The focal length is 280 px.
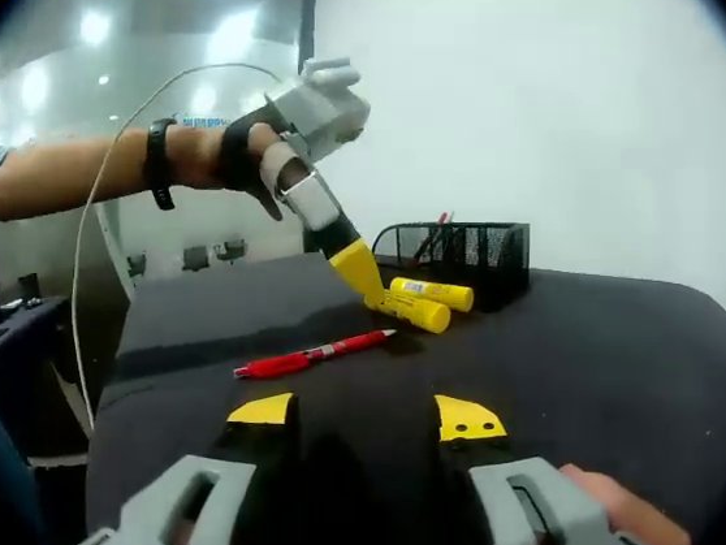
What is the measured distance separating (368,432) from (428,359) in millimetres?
92

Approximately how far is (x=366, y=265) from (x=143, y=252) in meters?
0.915

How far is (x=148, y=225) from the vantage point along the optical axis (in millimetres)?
716

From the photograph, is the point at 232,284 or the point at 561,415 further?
the point at 232,284

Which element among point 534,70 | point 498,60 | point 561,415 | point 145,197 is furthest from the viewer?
point 145,197

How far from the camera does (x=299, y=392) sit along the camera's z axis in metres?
0.172

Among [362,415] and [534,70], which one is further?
[534,70]

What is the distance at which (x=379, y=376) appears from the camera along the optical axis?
18.9 cm

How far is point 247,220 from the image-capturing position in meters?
0.958

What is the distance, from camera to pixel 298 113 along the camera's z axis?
16.6 centimetres

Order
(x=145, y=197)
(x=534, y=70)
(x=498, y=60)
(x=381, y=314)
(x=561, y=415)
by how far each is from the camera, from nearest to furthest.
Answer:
(x=561, y=415) → (x=381, y=314) → (x=534, y=70) → (x=498, y=60) → (x=145, y=197)

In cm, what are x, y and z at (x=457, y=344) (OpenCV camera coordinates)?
(8.3, 6.3, 22.7)

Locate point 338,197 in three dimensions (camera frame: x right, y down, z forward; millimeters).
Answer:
(-88, -276, 977)

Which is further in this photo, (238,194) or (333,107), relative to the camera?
(238,194)

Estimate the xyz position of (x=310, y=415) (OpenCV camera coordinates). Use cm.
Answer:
(-3.2, 8.6, 14.7)

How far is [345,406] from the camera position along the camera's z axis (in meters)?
0.156

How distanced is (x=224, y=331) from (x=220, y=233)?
737mm

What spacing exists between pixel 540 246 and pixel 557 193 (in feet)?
0.393

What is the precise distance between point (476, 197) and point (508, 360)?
0.494 metres

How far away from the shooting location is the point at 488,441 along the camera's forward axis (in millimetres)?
71

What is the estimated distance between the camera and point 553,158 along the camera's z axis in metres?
0.424

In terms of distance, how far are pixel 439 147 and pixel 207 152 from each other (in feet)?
1.970

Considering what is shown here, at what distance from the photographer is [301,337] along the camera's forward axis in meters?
0.264
